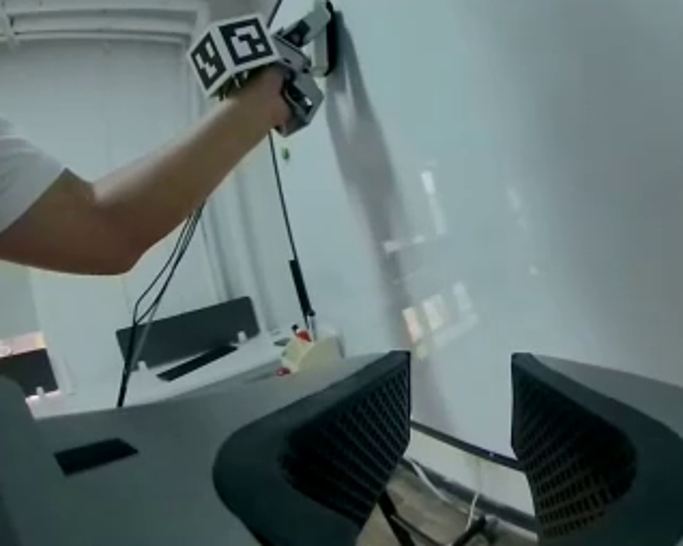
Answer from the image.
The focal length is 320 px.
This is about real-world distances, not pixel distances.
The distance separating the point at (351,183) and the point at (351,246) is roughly 104mm.
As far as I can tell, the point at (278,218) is 2084mm from the camera.
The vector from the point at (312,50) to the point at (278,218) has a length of 1687mm.
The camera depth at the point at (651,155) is 133mm.
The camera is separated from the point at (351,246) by 539mm.
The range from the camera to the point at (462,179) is 290mm.
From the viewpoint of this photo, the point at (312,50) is 429mm away.
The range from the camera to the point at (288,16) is 575mm.
